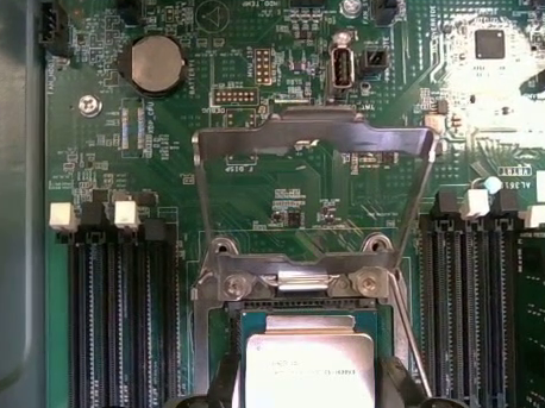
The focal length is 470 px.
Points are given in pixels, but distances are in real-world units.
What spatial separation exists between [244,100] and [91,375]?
112 mm

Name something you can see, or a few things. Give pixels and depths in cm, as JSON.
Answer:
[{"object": "open socket", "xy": [294, 280], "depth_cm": 16.1}]

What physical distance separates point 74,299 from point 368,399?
104 mm

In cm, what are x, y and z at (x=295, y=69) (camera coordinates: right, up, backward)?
(0.8, 4.9, -17.3)

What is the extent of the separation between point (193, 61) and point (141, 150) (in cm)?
3.8

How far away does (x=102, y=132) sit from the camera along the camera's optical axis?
0.170m

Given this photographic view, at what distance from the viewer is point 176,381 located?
0.162 metres

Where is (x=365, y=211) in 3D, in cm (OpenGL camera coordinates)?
(3.4, -0.3, -17.0)

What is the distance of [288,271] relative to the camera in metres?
0.161

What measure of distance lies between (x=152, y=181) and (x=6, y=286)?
58mm

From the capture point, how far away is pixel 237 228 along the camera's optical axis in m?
0.168

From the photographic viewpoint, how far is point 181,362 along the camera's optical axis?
163 millimetres

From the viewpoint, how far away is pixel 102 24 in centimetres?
17.2

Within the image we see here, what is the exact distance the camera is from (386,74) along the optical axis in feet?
0.568

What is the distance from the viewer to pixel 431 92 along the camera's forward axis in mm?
173
